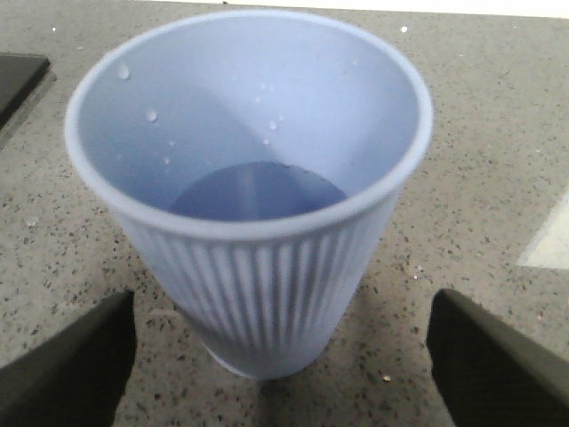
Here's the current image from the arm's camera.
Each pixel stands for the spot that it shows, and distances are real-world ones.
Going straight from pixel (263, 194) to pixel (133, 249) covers 8.5cm.
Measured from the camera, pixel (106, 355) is 9.7cm away.
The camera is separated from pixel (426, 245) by 20.5cm.
